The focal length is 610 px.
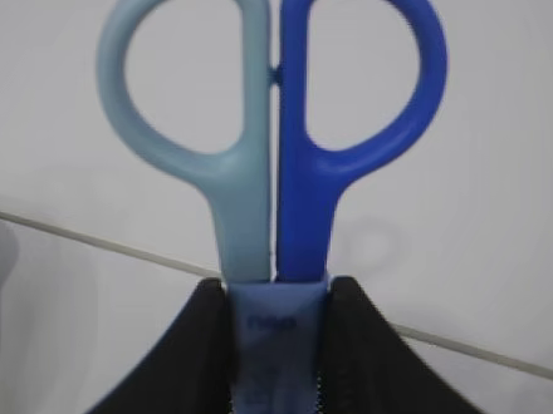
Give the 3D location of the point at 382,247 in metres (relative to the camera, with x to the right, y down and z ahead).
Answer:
(0.054, 0.021, 0.317)

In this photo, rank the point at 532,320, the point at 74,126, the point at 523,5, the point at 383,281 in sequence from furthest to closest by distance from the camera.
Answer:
the point at 523,5, the point at 74,126, the point at 383,281, the point at 532,320

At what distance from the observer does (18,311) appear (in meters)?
0.309

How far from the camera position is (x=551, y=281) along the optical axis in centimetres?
29.4

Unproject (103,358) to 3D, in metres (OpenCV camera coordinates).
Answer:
(-0.078, 0.068, 0.286)

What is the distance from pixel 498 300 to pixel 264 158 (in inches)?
8.69

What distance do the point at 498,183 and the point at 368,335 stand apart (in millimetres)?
271

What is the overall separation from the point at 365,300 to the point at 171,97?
0.341 metres

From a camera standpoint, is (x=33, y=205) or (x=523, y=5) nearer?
(x=33, y=205)

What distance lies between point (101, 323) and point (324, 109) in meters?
0.194

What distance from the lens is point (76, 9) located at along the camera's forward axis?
1.723ft

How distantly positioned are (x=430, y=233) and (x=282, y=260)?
8.86 inches

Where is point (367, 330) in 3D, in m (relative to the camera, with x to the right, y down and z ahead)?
(0.014, 0.019, 0.096)

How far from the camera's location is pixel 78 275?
12.66 inches

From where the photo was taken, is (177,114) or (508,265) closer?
(508,265)

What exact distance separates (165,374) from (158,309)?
22.2cm

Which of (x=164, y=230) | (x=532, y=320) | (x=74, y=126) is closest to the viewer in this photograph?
(x=532, y=320)

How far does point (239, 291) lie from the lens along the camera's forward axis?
0.360 feet

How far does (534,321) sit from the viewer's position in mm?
280

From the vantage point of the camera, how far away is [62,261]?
32.9 cm

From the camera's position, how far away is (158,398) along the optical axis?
0.261ft

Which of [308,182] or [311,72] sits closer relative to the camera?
[308,182]

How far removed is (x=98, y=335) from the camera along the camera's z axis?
0.295 metres
